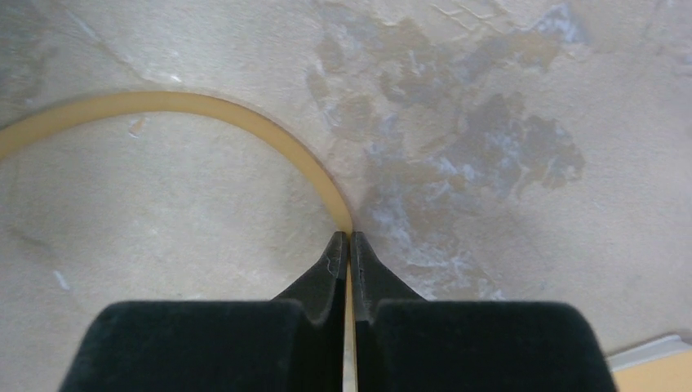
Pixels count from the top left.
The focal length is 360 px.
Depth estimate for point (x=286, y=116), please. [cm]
13.6

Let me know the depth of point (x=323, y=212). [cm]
14.9

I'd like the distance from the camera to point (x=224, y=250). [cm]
14.9

